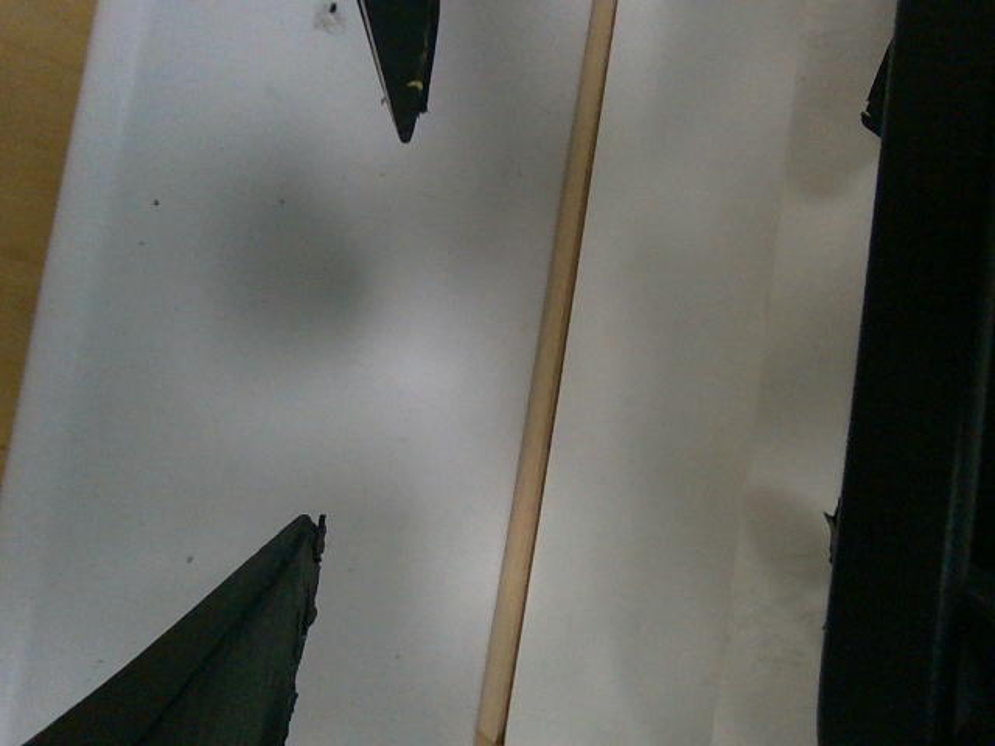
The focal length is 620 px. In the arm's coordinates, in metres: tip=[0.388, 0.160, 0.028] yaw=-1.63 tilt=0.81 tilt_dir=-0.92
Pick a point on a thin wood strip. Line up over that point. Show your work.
Thin wood strip: at (546, 390)
Spot straight below the gripper: (275, 437)
Offset right in the image: about 0.110 m
Offset up in the image: about 0.014 m
Image right, in the arm's axes = (cos(yaw), sin(yaw)) = (cos(-1.63), sin(-1.63)) = (-0.059, -0.998)
Image up, in the arm's axes = (-sin(yaw), cos(yaw)) = (0.998, -0.059)
Move = offset right * image right + offset up * image up = 0.110 * (-0.059, -0.998) + 0.014 * (0.998, -0.059) = (0.007, -0.111) m
Target = tip + move = (0.388, 0.160) + (0.007, -0.111) = (0.395, 0.049) m
Distance to move = sqrt(0.007^2 + (-0.111)^2) = 0.111 m
Lined up to begin with (within 0.02 m)? 0.111 >= 0.02, so no
